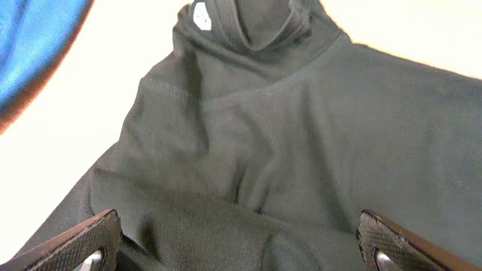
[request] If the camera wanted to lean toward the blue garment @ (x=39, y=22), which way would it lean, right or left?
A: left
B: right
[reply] A
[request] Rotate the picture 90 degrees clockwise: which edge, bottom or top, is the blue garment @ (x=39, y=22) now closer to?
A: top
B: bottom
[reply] A
